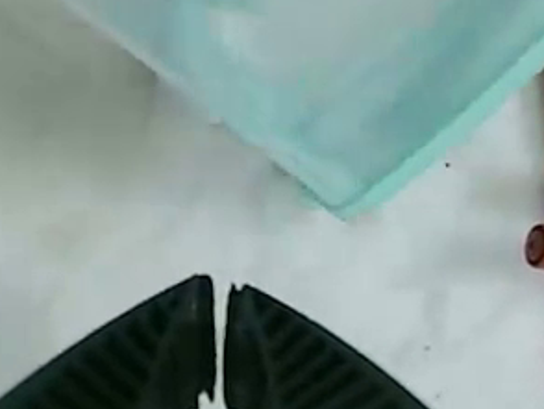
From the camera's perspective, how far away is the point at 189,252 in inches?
6.75

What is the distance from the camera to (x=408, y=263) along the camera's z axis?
178 millimetres

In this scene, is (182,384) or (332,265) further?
(332,265)

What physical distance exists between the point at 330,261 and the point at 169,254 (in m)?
0.034

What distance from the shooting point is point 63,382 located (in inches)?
4.27

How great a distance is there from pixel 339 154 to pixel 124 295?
0.052 meters

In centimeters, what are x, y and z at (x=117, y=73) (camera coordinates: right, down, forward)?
(-3.1, -2.6, 16.6)

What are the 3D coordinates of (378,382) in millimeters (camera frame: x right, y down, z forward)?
(14, 23, 108)

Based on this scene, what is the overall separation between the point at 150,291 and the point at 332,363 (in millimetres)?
68

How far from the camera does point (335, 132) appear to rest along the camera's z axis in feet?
0.548

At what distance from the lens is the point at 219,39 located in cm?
16.7

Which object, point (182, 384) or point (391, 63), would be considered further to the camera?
point (391, 63)

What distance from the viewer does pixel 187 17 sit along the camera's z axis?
0.166m

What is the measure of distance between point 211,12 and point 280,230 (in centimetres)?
4.7

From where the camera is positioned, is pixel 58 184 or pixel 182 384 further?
pixel 58 184

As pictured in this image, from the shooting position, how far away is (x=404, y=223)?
6.96 inches

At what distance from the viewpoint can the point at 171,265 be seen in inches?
6.74

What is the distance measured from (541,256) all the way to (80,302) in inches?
3.67

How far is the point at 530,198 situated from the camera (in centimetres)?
18.0

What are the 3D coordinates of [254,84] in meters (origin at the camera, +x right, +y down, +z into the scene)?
(-0.004, -0.024, 0.168)

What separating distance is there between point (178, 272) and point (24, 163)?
0.038 meters
